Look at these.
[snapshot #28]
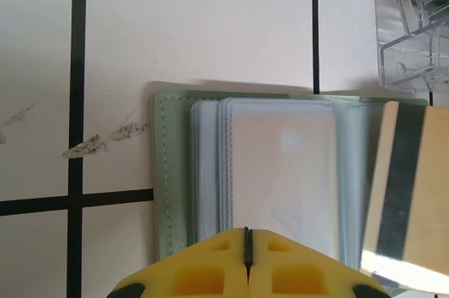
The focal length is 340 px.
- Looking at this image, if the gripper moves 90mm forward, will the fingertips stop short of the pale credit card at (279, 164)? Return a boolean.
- false
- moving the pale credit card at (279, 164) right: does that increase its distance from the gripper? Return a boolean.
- true
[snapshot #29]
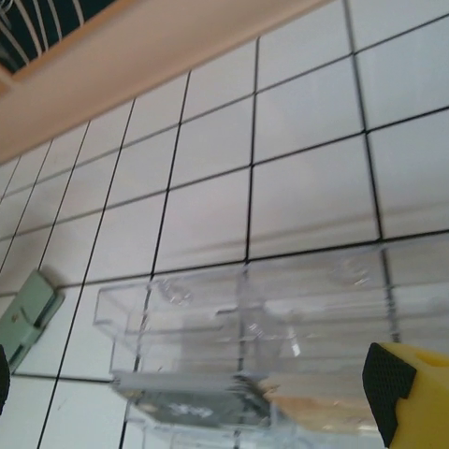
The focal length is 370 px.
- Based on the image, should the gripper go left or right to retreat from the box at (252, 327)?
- left
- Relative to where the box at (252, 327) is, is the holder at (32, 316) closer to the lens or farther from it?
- farther
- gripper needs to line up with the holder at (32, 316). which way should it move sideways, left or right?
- left
